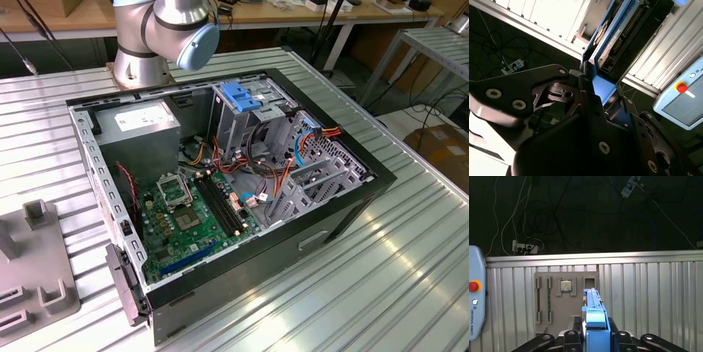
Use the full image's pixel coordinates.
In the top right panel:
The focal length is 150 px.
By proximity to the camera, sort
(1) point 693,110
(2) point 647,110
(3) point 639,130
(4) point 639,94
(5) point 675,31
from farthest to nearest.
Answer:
1. (2) point 647,110
2. (4) point 639,94
3. (1) point 693,110
4. (5) point 675,31
5. (3) point 639,130

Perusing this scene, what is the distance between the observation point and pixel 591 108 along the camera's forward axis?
8.6 cm

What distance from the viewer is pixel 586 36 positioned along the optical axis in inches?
16.57

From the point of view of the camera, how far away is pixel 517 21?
0.420 meters

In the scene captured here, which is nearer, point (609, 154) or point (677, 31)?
point (609, 154)

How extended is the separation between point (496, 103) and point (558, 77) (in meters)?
0.048

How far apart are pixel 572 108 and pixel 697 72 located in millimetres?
515

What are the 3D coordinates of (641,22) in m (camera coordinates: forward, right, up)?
(0.116, 0.045, 0.053)

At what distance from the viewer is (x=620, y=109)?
11.9cm

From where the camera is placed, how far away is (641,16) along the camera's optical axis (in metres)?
0.115

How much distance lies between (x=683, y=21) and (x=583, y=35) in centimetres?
29.1

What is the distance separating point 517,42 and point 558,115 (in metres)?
0.865

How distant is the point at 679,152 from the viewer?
95 millimetres

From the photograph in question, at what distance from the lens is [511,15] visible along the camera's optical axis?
411 millimetres

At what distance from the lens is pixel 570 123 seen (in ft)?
0.259

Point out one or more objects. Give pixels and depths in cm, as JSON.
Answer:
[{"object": "disk", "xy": [609, 40], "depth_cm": 13.8}]

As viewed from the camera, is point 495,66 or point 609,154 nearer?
point 609,154

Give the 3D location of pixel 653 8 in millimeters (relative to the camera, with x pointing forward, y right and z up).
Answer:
(110, 52, 61)
